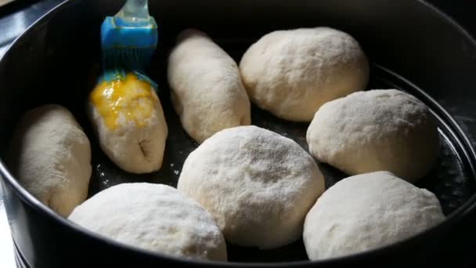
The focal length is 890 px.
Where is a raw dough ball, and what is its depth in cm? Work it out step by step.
Pixel: (153, 221)
Edge pixels: (82, 204), (223, 240)
Size in the image = √((223 − 82)² + (240 − 204)²) = 146 px
Real size ≈ 7.3 cm
Distance = focal length × real size / size in the image = 890 × 7.3 / 146 = 44.5 cm
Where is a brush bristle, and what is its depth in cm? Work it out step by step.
Pixel: (128, 45)
Edge pixels: (101, 46), (156, 43)
Size in the image = √((156 − 101)² + (46 − 43)²) = 55 px
Real size ≈ 3.5 cm
Distance = focal length × real size / size in the image = 890 × 3.5 / 55 = 56.6 cm
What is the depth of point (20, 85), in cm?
52.4
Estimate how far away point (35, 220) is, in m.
0.42
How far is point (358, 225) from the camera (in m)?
0.45
